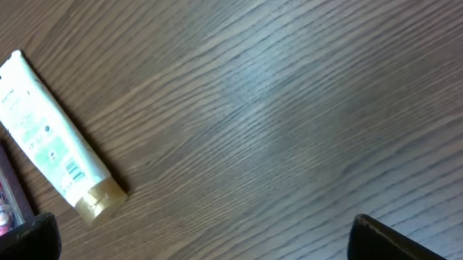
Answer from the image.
Straight-line range from the fingertips to the tube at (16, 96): 33.8 centimeters.
